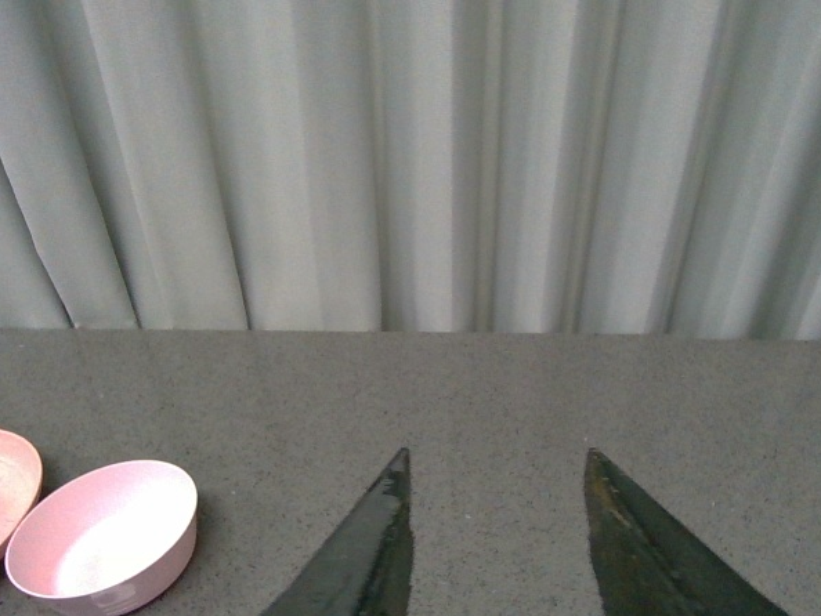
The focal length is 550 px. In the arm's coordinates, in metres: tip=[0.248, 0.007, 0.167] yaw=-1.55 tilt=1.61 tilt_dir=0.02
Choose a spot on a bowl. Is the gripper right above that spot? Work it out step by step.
Bowl: at (101, 540)
Where the gripper would land: below the image
Error right in the image: about -0.277 m
Error up in the image: about 0.222 m
Image right, in the arm's axes = (cos(yaw), sin(yaw)) = (cos(-1.55), sin(-1.55)) = (0.021, -1.000)
Image up, in the arm's axes = (-sin(yaw), cos(yaw)) = (1.000, 0.021)
Move = error right * image right + error up * image up = -0.277 * (0.021, -1.000) + 0.222 * (1.000, 0.021) = (0.216, 0.282) m
Goal = tip + move = (0.248, 0.007) + (0.216, 0.282) = (0.464, 0.289) m
Length of the move = sqrt(0.216^2 + 0.282^2) = 0.355 m
Lined up (within 0.02 m)? 0.355 >= 0.02, so no
